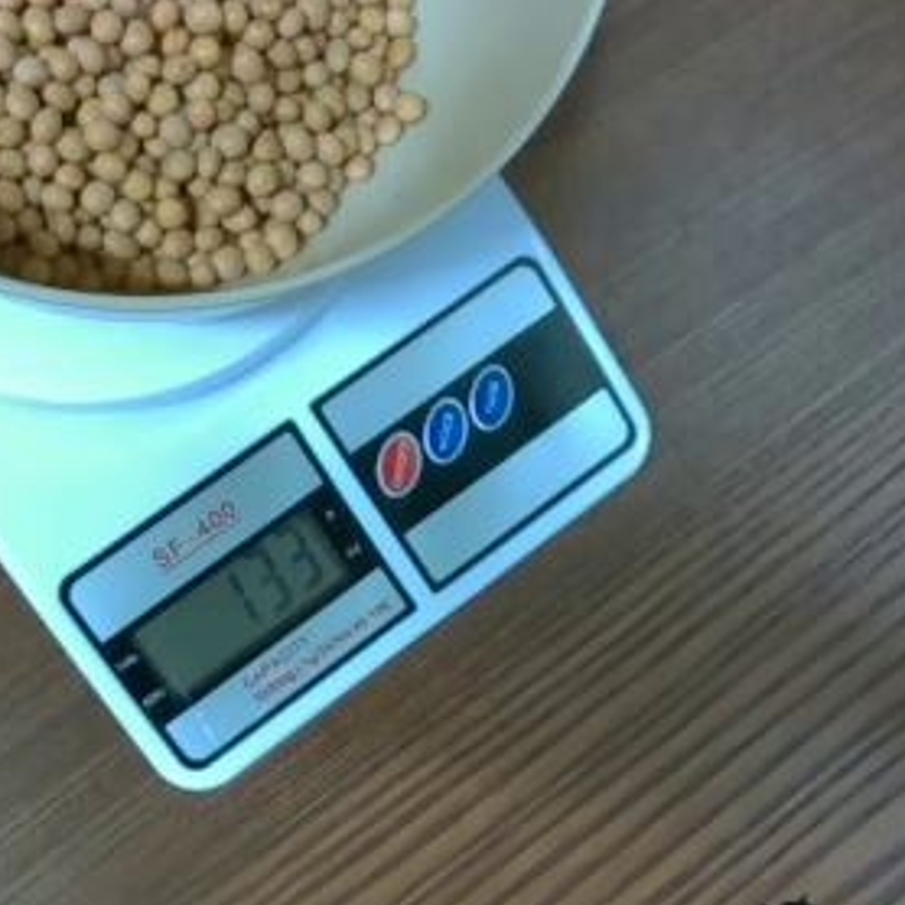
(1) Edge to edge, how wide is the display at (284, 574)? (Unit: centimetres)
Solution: 1.9 centimeters
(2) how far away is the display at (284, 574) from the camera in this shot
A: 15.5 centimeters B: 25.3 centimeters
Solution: B
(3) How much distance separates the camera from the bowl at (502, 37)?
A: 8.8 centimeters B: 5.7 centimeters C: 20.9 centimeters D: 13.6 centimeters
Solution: C
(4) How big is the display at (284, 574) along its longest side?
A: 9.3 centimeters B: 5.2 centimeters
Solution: B
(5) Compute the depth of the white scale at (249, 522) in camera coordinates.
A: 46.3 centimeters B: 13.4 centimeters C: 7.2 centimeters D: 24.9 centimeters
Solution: D
